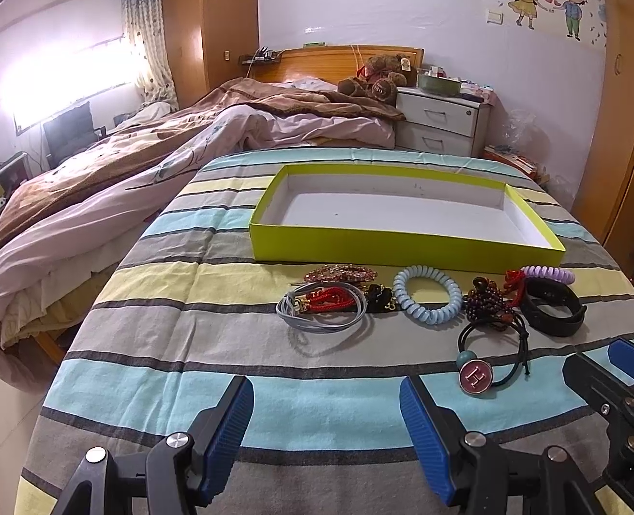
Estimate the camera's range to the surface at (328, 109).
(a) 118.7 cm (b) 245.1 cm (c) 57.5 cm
(a)

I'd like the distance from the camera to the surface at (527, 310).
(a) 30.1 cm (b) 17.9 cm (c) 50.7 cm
(b)

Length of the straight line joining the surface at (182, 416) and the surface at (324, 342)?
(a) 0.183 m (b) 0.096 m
(b)

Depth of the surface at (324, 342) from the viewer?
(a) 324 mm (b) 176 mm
(b)

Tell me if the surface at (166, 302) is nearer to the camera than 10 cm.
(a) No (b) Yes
(a)

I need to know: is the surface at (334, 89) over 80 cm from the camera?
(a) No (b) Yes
(b)

